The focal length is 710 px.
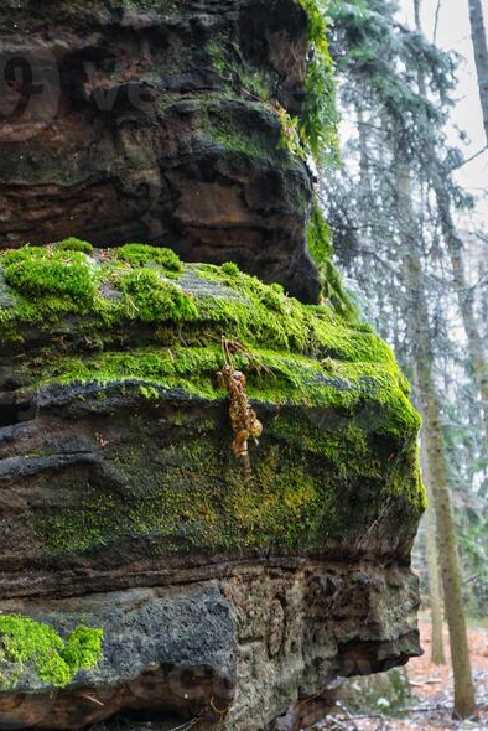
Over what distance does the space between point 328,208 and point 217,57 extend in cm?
586

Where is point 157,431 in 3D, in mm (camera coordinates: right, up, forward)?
(-361, -280, 2962)

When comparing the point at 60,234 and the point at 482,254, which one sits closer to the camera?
the point at 60,234

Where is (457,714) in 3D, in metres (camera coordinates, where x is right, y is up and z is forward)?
(3.57, -5.83, 11.61)

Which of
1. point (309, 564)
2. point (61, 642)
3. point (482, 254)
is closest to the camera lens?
point (61, 642)

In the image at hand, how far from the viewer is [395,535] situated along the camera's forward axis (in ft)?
14.3

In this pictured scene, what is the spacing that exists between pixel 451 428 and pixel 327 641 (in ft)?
38.1

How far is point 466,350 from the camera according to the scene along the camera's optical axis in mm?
15319

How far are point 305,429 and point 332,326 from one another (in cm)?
100

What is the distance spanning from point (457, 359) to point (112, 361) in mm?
11190

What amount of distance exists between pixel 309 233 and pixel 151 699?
3.44 m

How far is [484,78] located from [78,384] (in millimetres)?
12336

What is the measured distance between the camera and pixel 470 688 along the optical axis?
1173 cm

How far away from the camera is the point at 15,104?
4.26 meters

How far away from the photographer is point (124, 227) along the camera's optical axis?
14.3ft

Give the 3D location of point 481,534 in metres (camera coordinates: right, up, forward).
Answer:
(7.27, -5.20, 21.60)

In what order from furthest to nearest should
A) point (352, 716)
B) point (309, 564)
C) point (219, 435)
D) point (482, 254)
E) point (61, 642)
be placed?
1. point (482, 254)
2. point (352, 716)
3. point (309, 564)
4. point (219, 435)
5. point (61, 642)

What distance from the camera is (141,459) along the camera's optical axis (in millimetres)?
2930

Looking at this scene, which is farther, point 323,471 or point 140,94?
point 140,94

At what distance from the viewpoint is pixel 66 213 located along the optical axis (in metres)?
4.31

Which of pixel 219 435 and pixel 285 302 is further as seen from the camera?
pixel 285 302

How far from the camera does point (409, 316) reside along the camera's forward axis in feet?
41.4

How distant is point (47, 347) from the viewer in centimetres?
295
